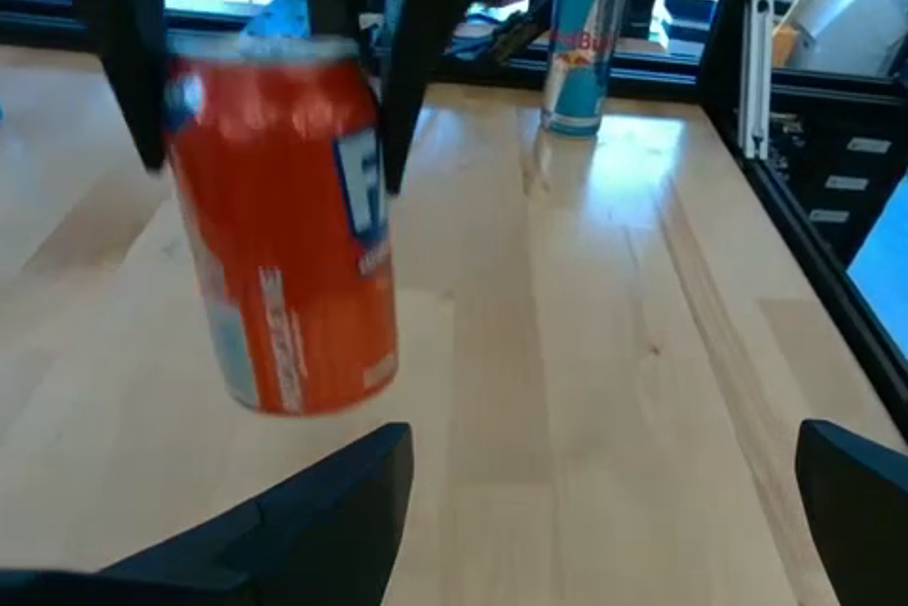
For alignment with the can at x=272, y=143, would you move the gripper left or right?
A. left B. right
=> A. left
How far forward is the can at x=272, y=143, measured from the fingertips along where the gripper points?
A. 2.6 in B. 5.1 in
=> A. 2.6 in
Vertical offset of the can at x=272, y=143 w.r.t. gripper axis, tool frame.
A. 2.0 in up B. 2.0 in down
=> A. 2.0 in up
